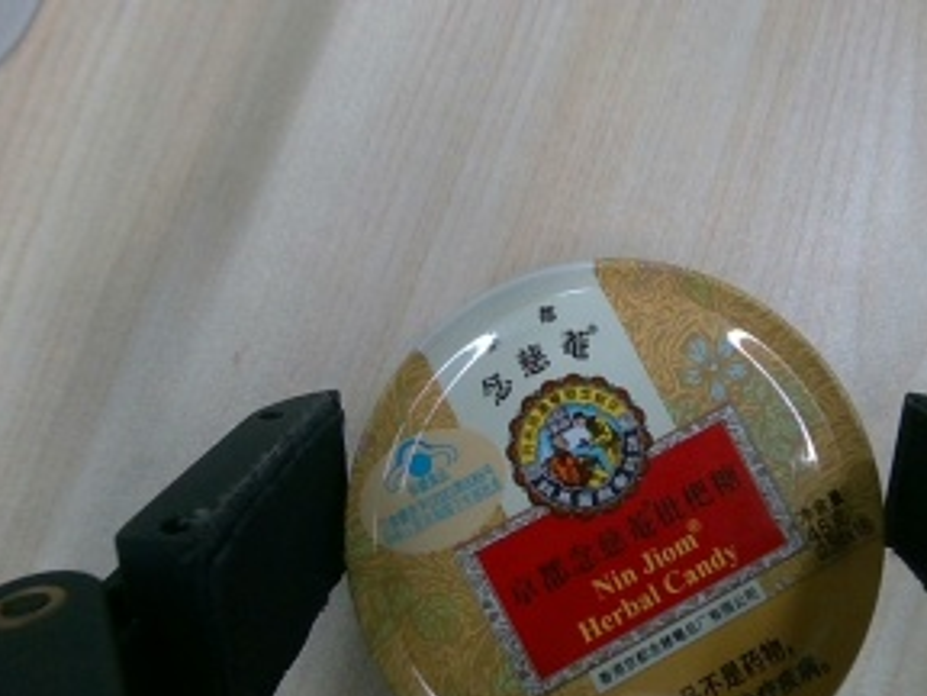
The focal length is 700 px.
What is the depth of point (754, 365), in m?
0.09
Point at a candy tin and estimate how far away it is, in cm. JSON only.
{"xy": [616, 510], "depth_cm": 9.0}
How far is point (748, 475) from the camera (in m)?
0.09
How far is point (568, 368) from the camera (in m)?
0.09
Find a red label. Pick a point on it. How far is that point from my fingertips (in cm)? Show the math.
Where the fingertips would meet: at (616, 433), depth ≈ 11.4 cm
Red label: at (587, 578), depth ≈ 8.9 cm
Forward = object depth - fingertip depth = 8.9 - 11.4 = -2.5 cm
Right of the fingertips ≈ -0.6 cm
Down from the fingertips ≈ 1.7 cm
Distance = sqrt(forward^2 + right^2 + down^2) = sqrt((-2.5)^2 + (-0.6)^2 + 1.7^2) = 3.1 cm
